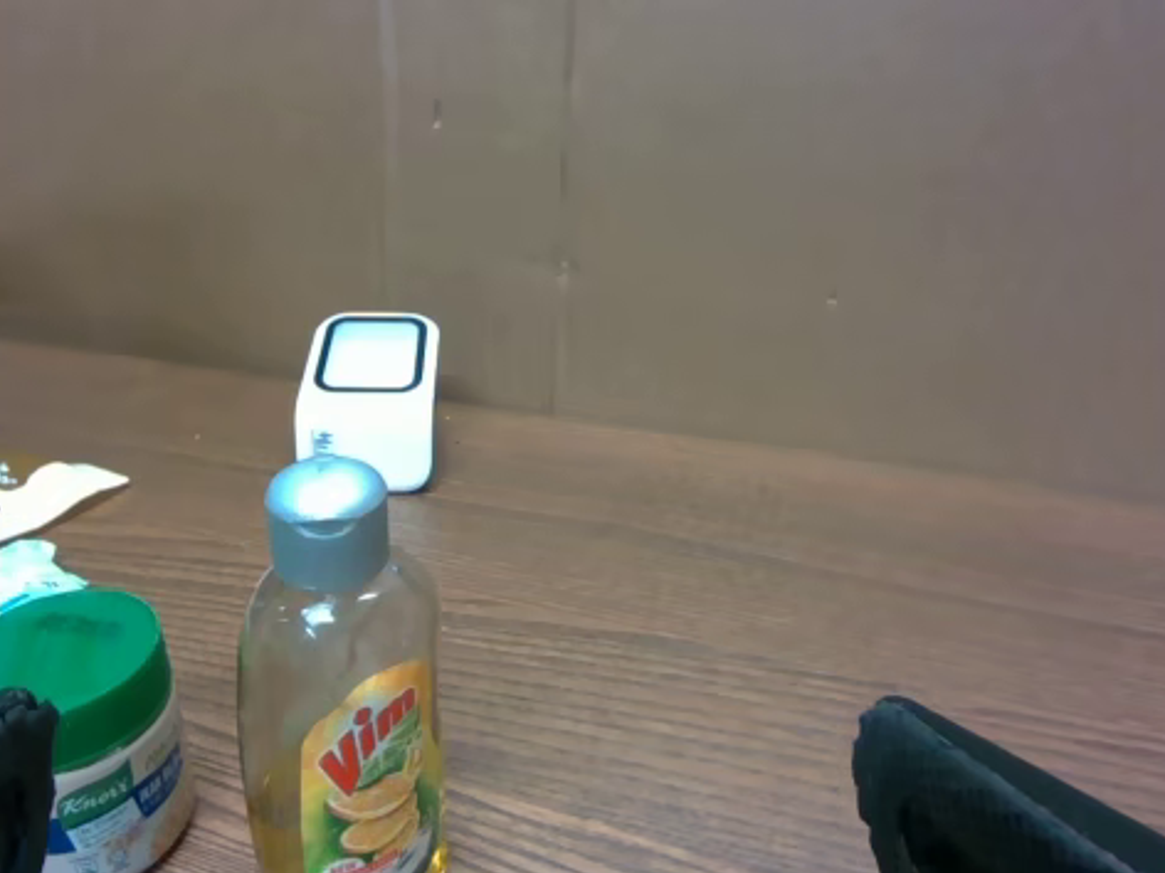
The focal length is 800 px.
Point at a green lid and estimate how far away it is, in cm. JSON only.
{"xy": [72, 649], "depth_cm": 26.2}
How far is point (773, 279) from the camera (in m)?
0.559
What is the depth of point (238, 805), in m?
0.306
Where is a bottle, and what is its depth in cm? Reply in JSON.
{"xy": [341, 736], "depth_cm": 21.1}
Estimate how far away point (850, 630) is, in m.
0.406
